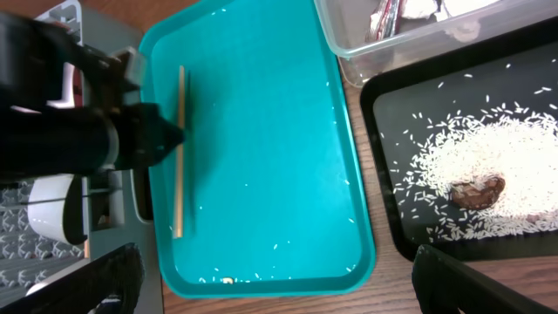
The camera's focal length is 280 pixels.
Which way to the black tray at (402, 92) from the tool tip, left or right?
right
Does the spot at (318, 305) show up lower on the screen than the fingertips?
yes
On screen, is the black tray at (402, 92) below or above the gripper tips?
above
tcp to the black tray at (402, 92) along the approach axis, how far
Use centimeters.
23.5 cm
